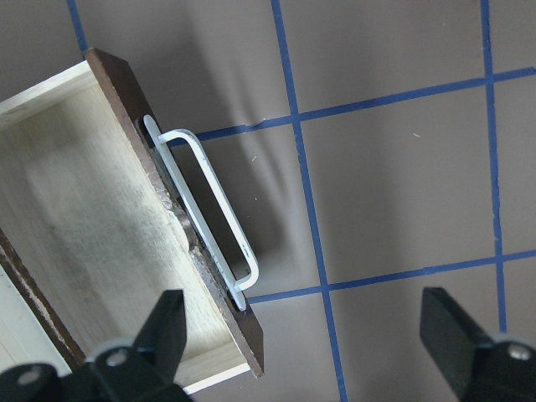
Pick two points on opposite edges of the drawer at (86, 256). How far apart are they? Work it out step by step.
True size ≈ 14.9 cm
Opposite edges: (18, 291), (182, 208)
Apparent size = √((182 - 18)² + (291 - 208)²) = 184 px
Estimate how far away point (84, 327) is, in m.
0.417
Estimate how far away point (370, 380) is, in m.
0.577
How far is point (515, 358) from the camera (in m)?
0.095
